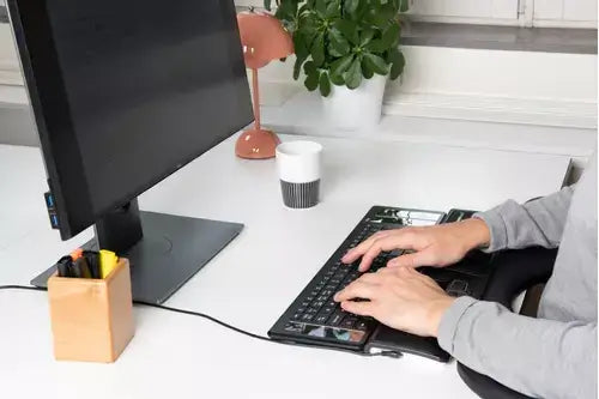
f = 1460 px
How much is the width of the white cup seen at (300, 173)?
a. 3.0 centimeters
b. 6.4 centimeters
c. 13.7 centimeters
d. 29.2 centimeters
b
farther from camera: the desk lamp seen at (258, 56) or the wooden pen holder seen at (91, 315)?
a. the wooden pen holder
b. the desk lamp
b
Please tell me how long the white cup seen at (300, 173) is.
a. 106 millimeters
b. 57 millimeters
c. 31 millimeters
a
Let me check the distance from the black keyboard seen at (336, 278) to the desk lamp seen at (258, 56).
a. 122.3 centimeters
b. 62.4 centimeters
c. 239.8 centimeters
b
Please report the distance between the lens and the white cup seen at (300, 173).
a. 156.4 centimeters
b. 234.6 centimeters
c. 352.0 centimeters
b
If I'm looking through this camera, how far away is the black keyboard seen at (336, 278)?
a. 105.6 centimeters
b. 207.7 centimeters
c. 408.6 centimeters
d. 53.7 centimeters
b
